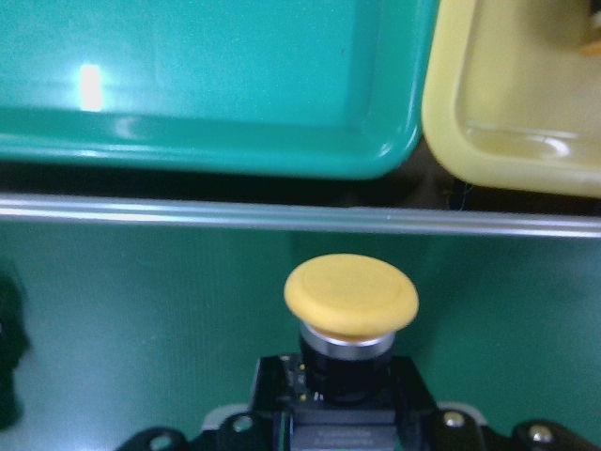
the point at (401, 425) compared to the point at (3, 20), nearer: The point at (401, 425)
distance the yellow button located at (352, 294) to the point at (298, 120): 4.7 in
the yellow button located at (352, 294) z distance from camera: 5.3 in
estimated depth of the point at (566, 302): 7.5 in
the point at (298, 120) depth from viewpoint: 8.9 in
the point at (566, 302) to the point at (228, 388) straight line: 6.1 in
